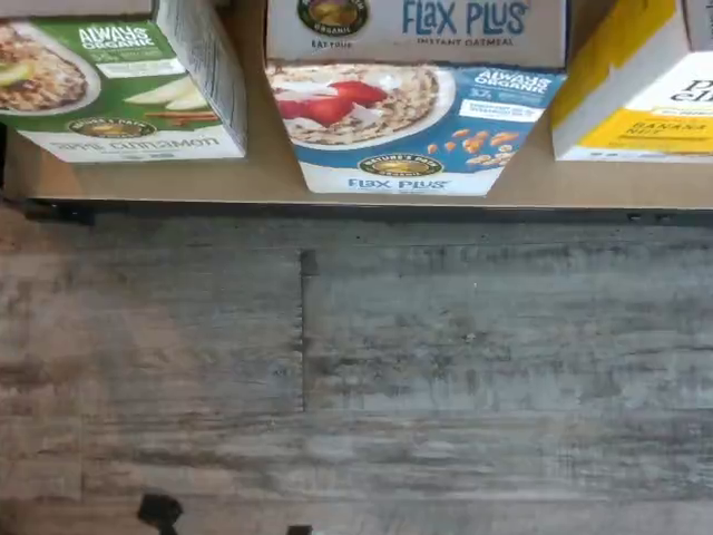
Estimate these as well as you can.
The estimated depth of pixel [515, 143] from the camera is 13.8 inches.
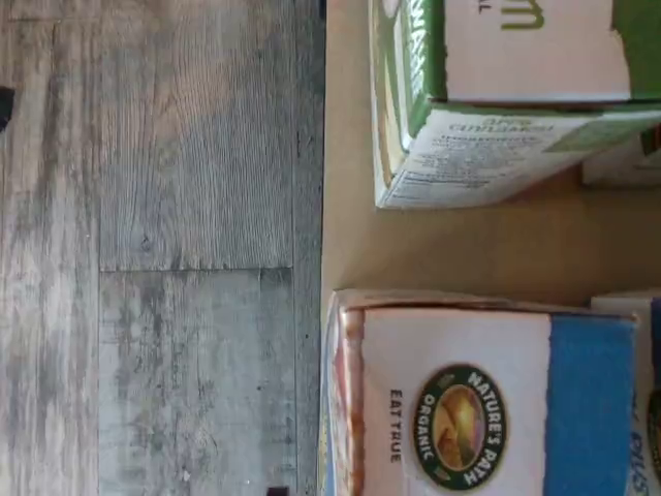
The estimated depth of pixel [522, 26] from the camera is 5.5 inches.
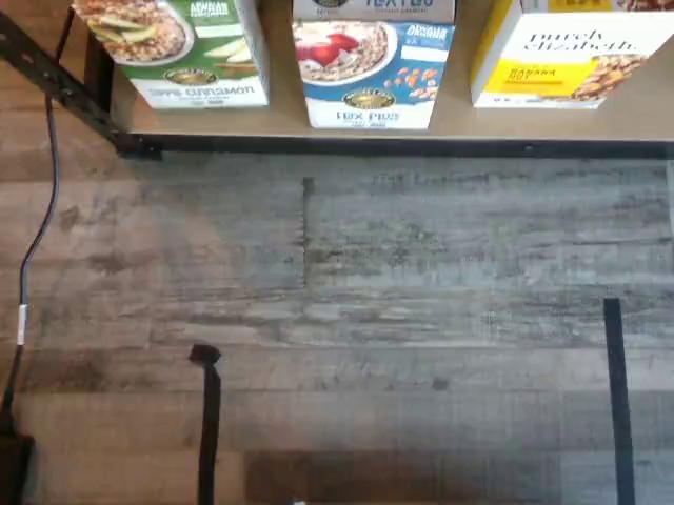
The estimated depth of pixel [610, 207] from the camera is 29.0 inches.
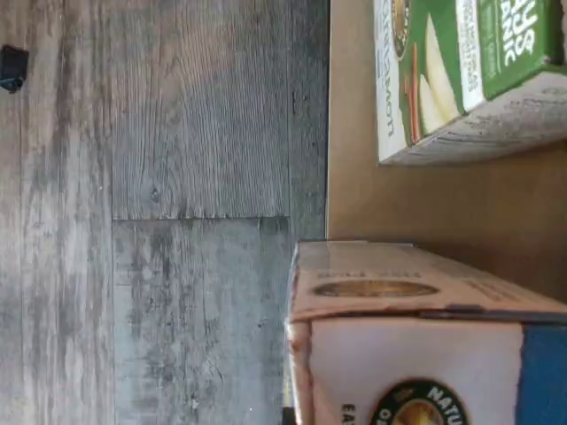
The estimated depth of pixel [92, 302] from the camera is 15.7 inches.
